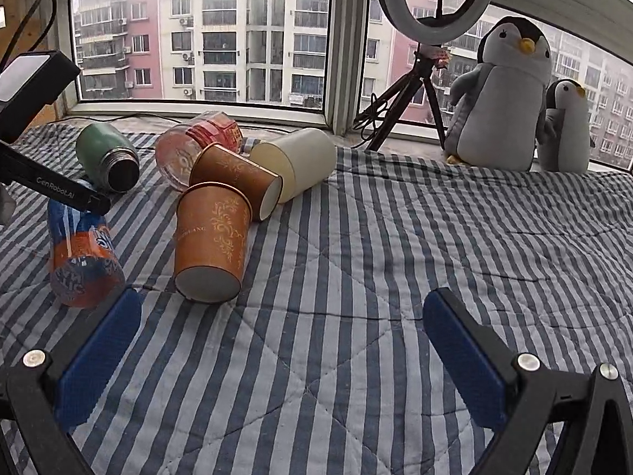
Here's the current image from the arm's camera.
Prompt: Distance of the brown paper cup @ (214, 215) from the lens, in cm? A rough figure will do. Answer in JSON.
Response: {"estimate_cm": 27}

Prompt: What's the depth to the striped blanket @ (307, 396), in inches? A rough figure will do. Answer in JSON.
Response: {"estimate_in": 8}

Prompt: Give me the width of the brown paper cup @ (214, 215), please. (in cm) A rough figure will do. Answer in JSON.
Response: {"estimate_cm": 6}

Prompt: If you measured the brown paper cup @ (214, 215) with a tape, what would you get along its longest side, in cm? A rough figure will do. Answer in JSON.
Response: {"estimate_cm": 10}

